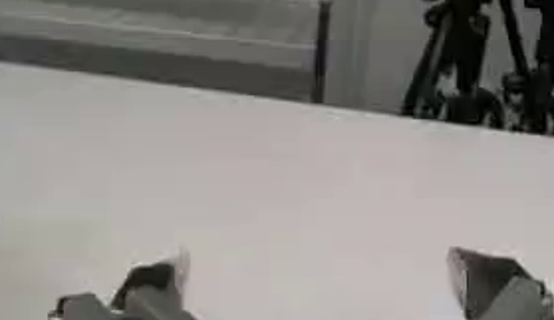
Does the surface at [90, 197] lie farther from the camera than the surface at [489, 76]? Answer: no
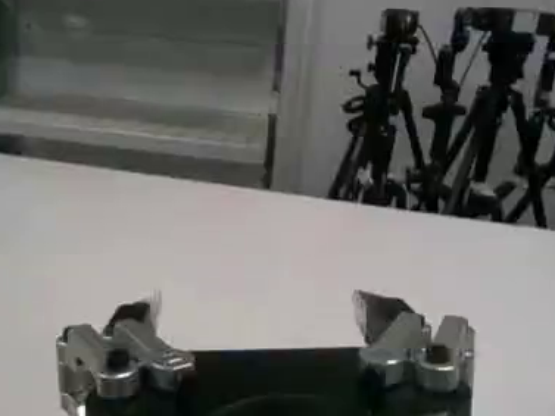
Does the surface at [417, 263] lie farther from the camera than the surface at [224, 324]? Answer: yes
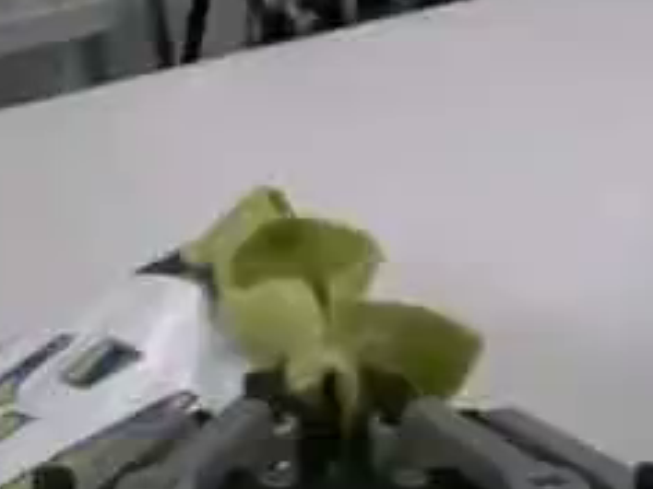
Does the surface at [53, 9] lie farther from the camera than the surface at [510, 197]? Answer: yes
